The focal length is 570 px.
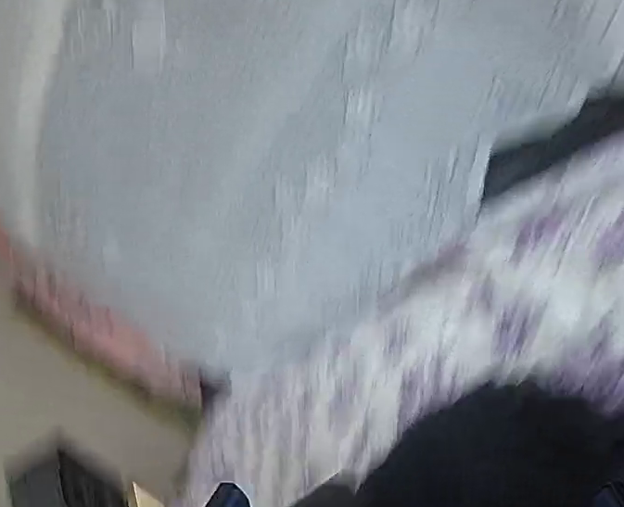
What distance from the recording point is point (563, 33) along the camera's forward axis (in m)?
0.39

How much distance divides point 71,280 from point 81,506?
0.99 meters

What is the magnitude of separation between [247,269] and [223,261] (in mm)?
40

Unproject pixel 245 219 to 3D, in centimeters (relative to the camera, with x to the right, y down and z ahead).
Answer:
(-8.9, -4.6, 75.4)

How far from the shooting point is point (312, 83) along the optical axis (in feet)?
1.87

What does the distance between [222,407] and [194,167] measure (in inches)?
23.73

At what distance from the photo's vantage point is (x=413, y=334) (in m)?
0.46

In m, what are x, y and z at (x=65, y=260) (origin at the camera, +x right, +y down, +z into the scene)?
(-0.498, -0.001, 1.074)

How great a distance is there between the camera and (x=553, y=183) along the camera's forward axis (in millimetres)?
349

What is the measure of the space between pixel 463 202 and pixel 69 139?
0.59 meters

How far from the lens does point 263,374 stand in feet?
3.34

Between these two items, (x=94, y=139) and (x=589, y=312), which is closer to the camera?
(x=589, y=312)

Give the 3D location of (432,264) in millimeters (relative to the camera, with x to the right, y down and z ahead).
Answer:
(115, 10, 539)

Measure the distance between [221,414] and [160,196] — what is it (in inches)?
20.93

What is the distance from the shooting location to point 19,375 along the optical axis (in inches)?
64.39

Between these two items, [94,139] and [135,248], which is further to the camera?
[135,248]

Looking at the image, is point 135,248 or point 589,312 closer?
point 589,312

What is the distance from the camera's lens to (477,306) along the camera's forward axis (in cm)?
40.1

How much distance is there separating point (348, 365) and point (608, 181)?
1.135 feet

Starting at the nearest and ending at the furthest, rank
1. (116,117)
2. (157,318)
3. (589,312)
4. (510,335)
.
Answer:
(589,312) < (510,335) < (116,117) < (157,318)

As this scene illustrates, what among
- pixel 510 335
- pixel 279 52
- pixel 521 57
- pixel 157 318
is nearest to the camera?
pixel 510 335

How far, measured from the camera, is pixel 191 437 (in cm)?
177.1

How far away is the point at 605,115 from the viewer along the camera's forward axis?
1.360 feet
